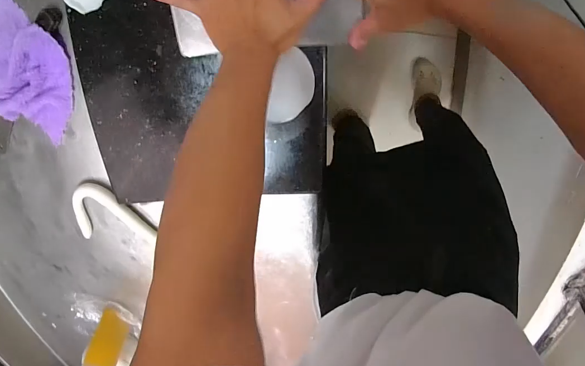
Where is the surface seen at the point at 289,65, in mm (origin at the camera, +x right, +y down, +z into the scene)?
(-3, -135, 378)

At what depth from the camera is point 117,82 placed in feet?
1.25

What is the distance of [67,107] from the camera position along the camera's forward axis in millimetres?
413

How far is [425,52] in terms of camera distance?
1.12 metres

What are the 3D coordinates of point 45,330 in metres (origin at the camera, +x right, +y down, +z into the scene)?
(-0.721, 0.380, 0.731)

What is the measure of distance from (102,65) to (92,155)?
0.493ft

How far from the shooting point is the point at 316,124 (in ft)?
1.39

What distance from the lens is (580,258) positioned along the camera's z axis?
0.53 metres

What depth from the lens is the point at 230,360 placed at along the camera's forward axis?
6.37 inches

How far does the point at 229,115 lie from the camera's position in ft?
0.85

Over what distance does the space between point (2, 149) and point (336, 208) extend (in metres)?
0.64

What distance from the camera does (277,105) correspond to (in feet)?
1.34

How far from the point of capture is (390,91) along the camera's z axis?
1.24 m

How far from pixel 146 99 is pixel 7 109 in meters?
0.23

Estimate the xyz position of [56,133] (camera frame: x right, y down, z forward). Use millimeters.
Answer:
(-355, -95, 433)
